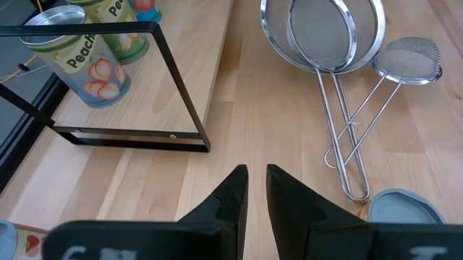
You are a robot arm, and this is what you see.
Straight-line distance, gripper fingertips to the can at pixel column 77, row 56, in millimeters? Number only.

244

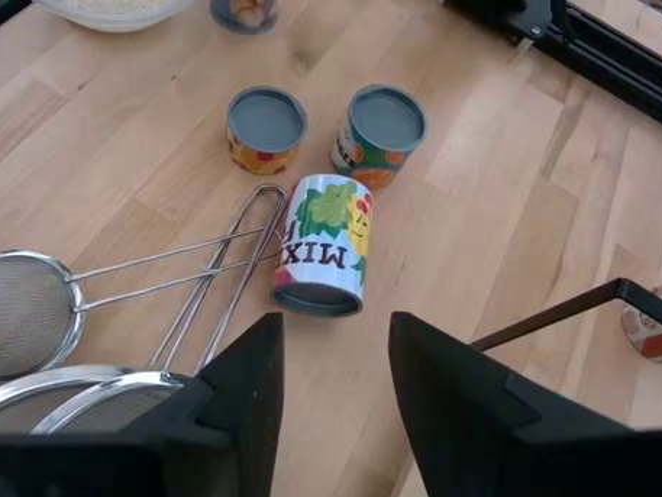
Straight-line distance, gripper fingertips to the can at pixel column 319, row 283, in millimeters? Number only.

185

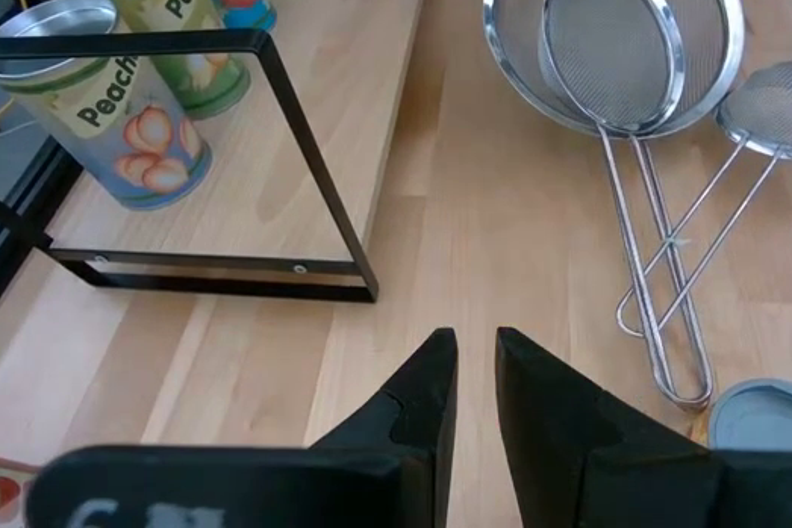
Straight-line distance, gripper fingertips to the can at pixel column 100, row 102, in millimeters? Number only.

244

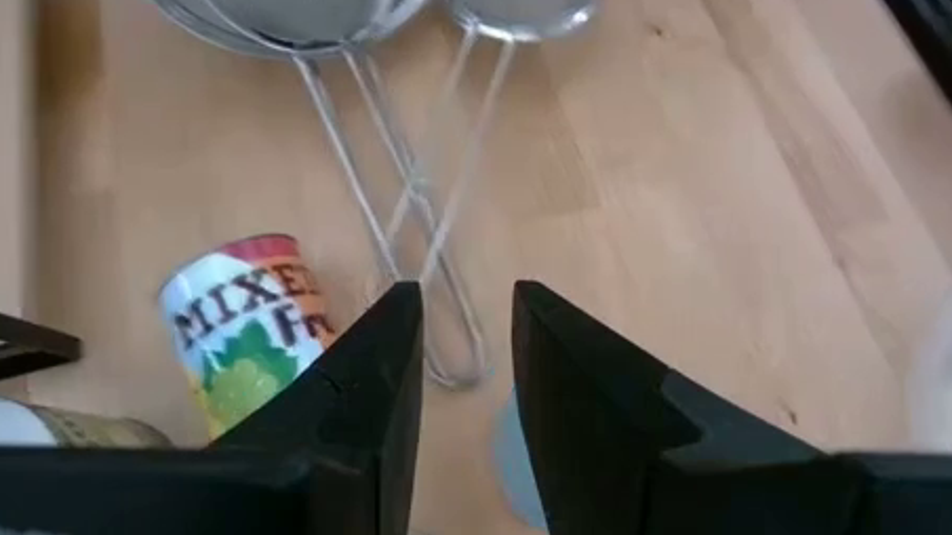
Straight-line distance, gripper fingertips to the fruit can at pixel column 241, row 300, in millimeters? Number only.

169

